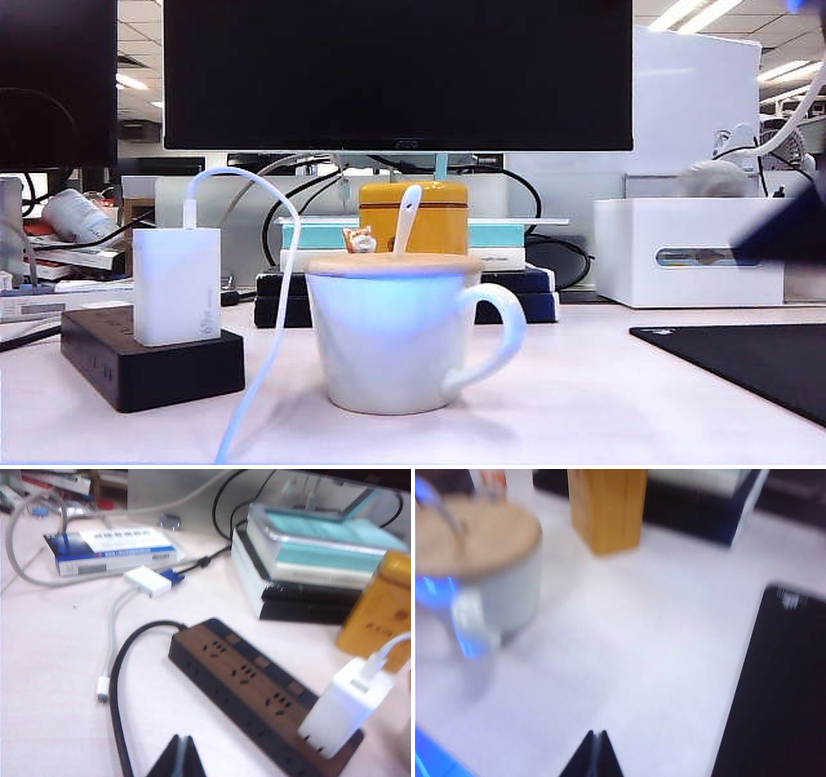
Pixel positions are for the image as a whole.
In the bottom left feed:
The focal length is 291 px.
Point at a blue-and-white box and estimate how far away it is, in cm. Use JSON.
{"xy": [112, 547], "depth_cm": 46.6}
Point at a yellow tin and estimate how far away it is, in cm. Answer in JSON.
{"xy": [380, 614], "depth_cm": 35.2}
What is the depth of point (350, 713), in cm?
20.4
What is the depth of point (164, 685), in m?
0.30
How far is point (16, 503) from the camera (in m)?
0.54
